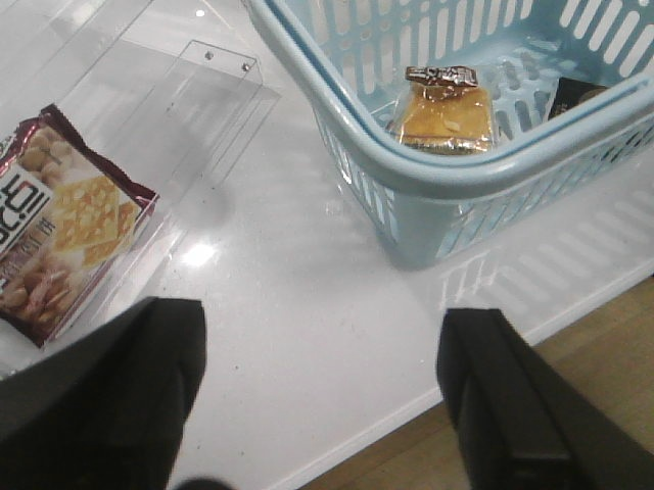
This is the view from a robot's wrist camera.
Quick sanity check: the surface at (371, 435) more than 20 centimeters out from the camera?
Yes
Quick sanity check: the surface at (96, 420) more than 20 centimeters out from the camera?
No
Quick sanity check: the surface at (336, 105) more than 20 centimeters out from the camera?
Yes
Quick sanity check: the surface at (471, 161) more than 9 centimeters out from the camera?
Yes
